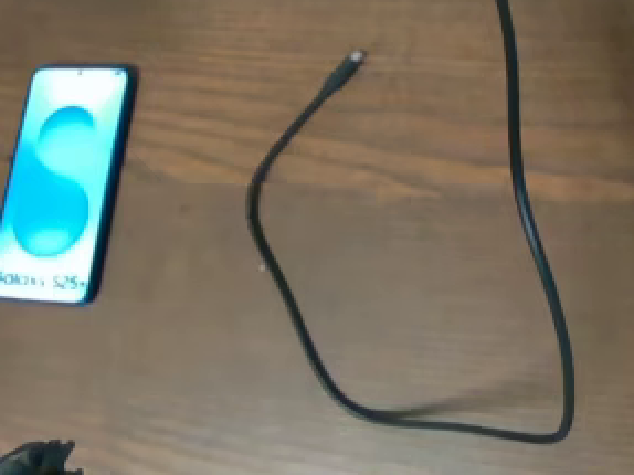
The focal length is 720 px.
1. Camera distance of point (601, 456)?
approx. 36.3cm
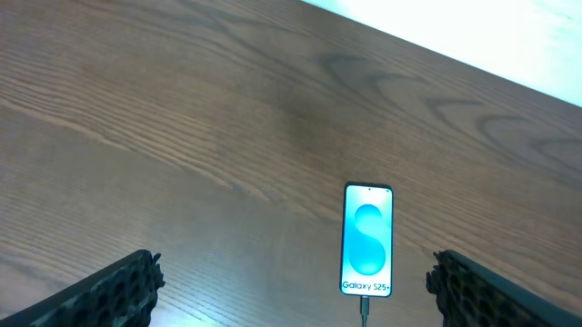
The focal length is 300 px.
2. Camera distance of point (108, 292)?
approx. 7.5cm
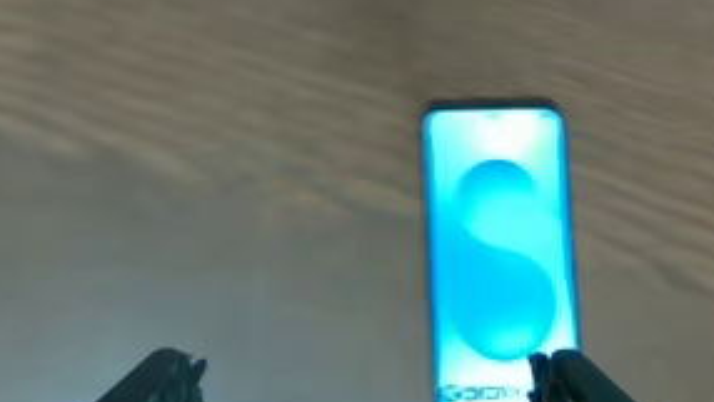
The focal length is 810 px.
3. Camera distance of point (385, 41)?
approx. 43.1cm
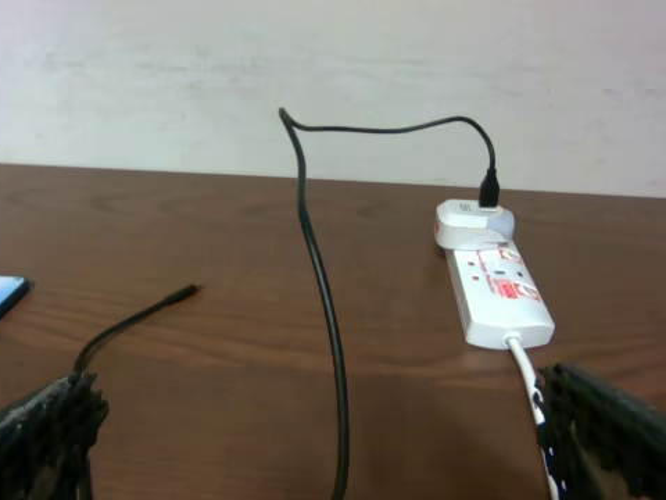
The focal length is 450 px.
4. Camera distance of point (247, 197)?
approx. 56.2cm
